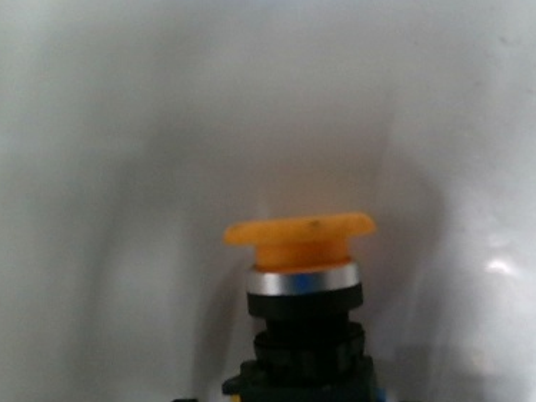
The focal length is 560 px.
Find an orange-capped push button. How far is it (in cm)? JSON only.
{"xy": [312, 242], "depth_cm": 13.2}
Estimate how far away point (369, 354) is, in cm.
15.9
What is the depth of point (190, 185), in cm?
16.5
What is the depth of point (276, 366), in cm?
13.4
